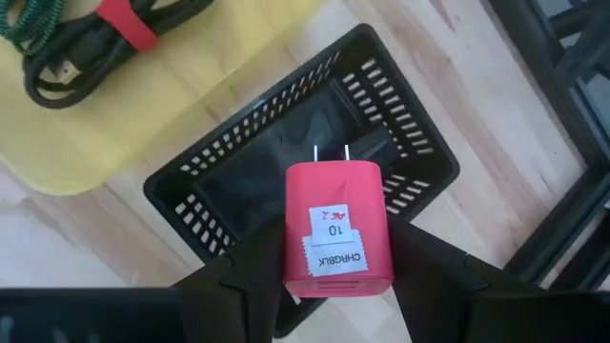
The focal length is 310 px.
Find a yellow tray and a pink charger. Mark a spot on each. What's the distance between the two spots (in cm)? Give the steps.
Yellow tray: pixel (67, 147), depth ≈ 18.8 cm
Pink charger: pixel (337, 237), depth ≈ 9.0 cm
Difference across the image ≈ 16.0 cm
Depth difference = 18.8 − 9.0 = 9.8 cm
Straight-line distance = √(difference across the image² + depth difference²) = √(16.0² + 9.8²) = 18.8 cm
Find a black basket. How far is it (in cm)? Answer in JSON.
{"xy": [346, 96], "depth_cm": 22.2}
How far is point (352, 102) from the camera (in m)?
0.221
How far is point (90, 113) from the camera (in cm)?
19.0
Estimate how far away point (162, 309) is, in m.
0.035
